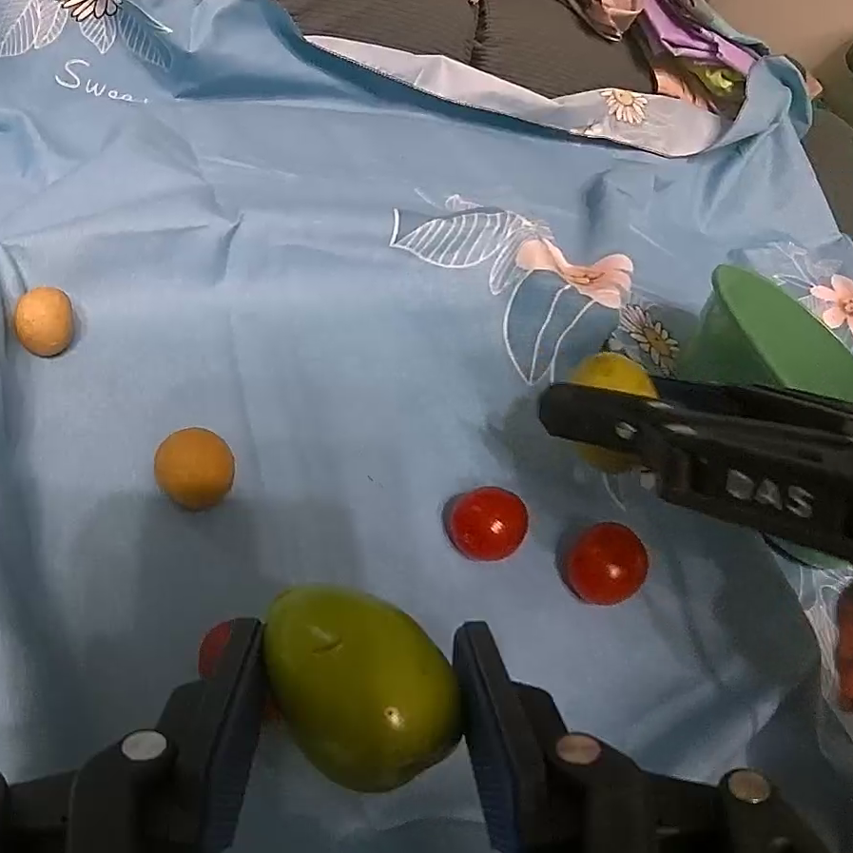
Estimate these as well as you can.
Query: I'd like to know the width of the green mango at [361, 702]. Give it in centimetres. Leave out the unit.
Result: 3.1
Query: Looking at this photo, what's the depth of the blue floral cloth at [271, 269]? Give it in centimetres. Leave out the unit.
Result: 25.4
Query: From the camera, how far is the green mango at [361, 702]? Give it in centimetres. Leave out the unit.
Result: 9.3
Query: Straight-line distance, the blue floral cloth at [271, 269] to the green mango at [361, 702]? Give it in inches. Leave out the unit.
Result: 8.5
